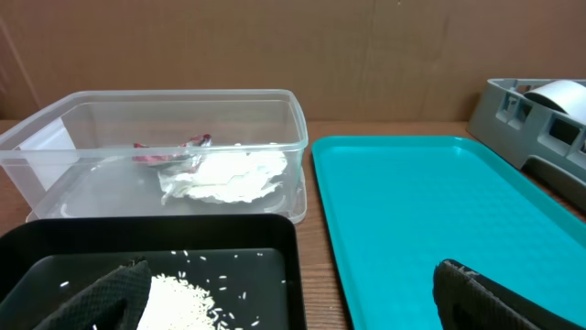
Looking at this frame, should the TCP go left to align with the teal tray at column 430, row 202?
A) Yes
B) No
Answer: B) No
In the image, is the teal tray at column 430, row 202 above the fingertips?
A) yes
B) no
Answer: A) yes
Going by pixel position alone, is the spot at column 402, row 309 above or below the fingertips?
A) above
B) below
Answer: B) below
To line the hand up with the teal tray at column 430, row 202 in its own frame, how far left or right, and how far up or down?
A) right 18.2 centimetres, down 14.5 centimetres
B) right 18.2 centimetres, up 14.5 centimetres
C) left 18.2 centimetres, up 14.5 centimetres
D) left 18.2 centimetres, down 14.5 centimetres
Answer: A) right 18.2 centimetres, down 14.5 centimetres
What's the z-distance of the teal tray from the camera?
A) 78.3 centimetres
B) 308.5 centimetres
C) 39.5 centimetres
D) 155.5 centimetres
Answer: C) 39.5 centimetres
